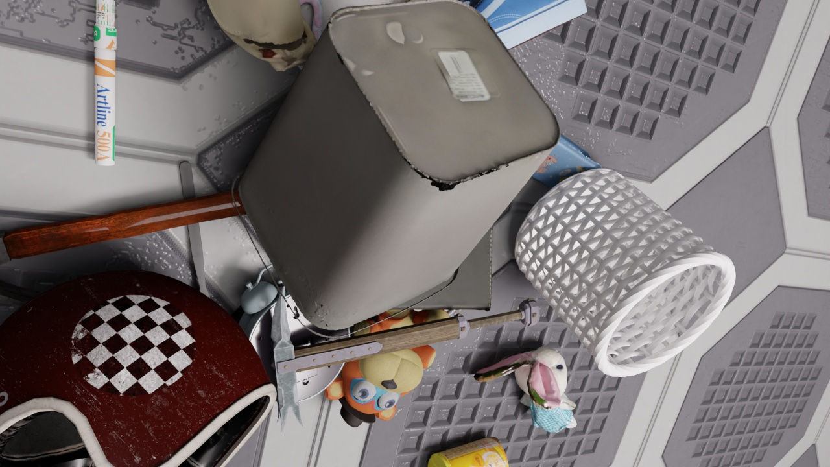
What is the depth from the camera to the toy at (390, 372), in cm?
71.5
